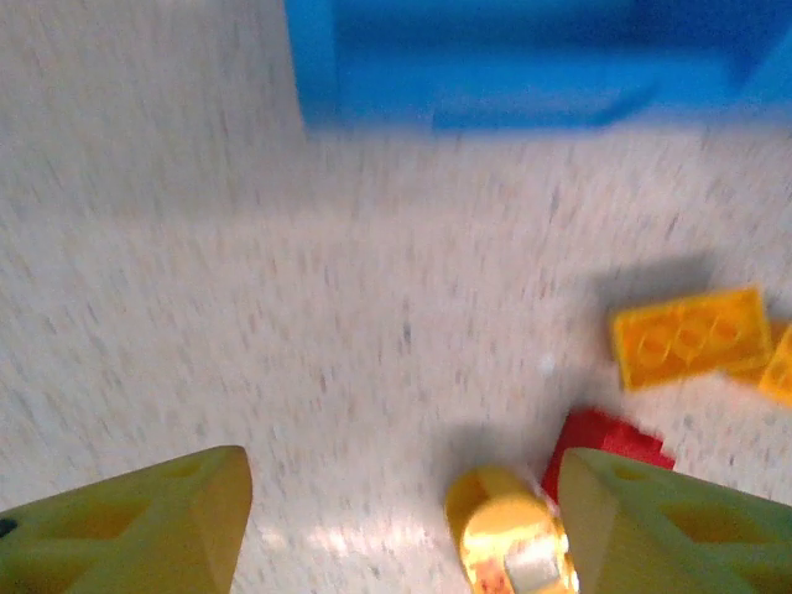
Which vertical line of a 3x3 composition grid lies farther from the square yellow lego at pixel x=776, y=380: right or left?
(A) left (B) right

(A)

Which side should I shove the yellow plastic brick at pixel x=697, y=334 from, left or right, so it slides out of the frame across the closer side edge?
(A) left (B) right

(A)

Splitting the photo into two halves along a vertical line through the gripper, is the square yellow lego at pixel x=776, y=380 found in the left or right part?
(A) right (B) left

(A)

